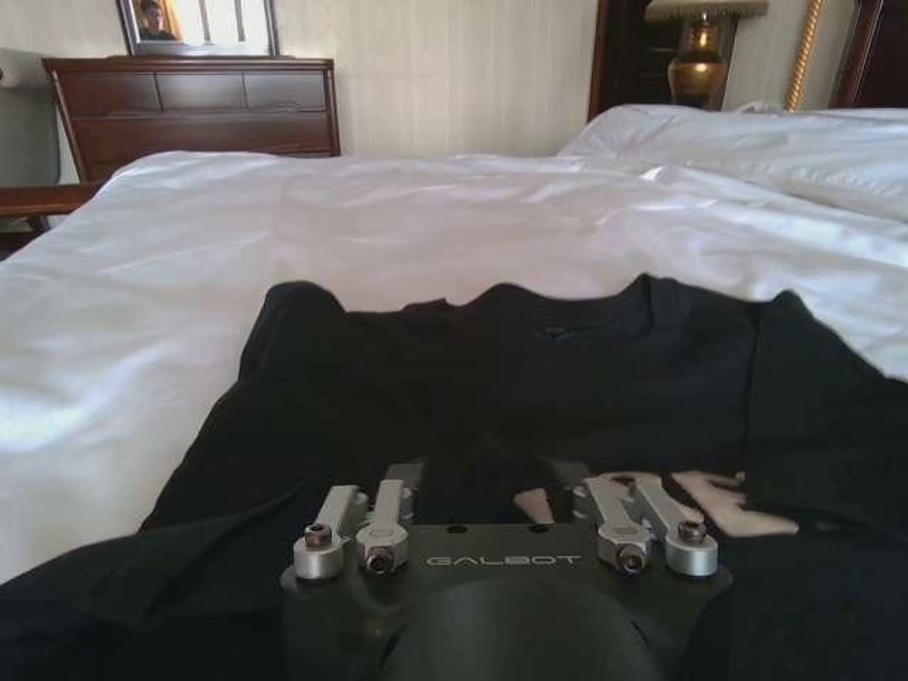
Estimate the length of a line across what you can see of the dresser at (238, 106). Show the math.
Real size ≈ 115.1 cm
Endpoints: (62, 121), (335, 99)
Size in pixels = √((335 − 62)² + (121 − 99)²) = 274 px
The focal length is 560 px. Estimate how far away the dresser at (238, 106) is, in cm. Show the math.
Distance from the camera = focal length × real size / size in pixels = 560 × 115.1 / 274 = 235.2 cm
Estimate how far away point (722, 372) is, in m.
0.352
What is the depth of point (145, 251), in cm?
58.7
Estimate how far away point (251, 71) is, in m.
2.468
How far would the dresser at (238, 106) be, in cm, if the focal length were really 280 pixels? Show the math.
Distance from the camera = focal length × real size / size in pixels = 280 × 115.1 / 274 = 117.6 cm
